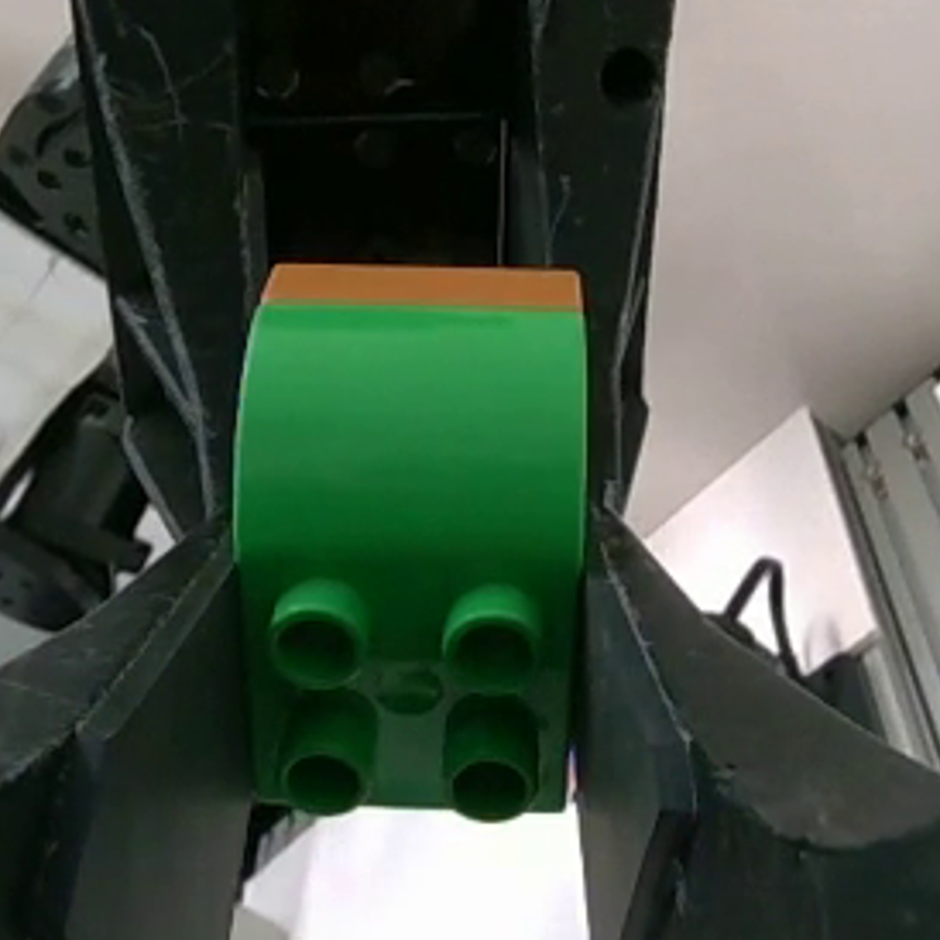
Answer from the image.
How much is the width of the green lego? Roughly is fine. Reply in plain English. Close to 0.03 m.
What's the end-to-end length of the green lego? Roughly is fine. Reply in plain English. Looks like 0.05 m.
